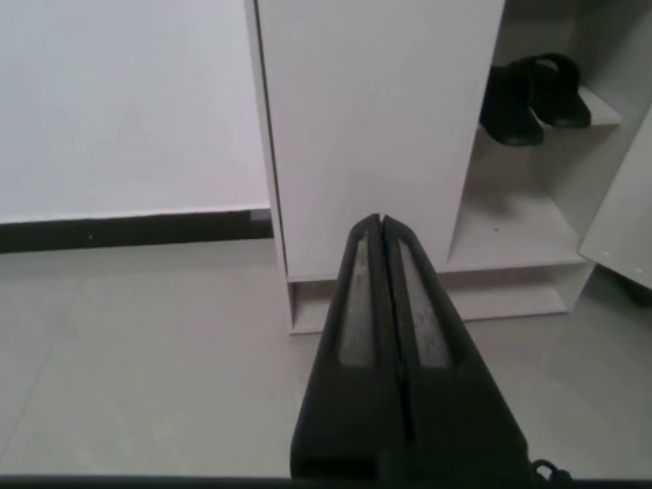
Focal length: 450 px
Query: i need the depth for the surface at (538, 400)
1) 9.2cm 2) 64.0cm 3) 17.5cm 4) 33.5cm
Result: 2
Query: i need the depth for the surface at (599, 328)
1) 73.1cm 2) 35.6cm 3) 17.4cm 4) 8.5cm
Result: 1
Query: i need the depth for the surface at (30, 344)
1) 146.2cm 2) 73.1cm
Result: 2
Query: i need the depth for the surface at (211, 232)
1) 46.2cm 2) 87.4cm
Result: 2
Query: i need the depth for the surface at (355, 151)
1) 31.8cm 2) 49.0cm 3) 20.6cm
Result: 2
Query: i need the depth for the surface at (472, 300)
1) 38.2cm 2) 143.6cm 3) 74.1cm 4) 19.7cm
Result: 3
